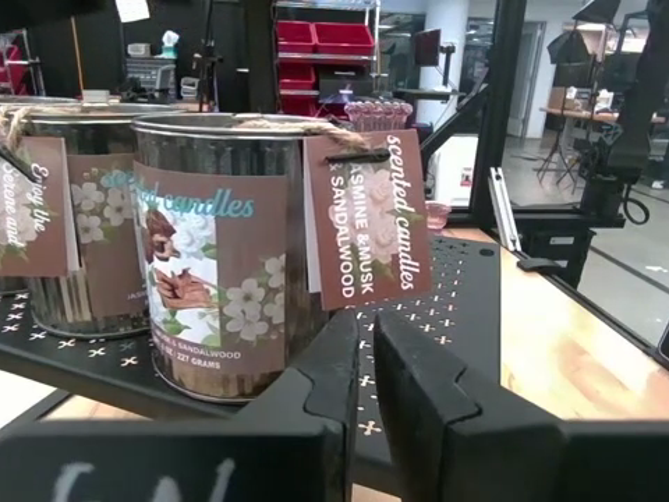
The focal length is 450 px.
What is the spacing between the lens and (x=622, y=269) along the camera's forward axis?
2835mm

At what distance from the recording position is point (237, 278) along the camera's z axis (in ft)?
0.449

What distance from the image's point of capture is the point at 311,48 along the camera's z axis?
4.042 m

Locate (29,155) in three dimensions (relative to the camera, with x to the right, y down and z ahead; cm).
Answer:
(-10.9, -3.4, 15.8)

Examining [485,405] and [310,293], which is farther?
[310,293]

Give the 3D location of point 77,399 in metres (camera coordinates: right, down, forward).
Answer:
(-0.216, 0.124, 0.370)

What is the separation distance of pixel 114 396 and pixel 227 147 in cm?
10.4

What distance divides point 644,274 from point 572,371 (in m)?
2.919

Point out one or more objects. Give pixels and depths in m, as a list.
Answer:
- labelled tins (226, 251): 0.134 m

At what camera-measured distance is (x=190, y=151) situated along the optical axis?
5.03 inches

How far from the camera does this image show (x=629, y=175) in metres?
0.826

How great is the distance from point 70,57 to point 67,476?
490.6 centimetres

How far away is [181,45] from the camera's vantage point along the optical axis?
4111mm

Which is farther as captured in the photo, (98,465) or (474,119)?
(474,119)

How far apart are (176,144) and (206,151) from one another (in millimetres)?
10

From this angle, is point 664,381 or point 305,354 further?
point 664,381

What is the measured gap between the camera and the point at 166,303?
0.483 feet

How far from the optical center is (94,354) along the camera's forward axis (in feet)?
0.585
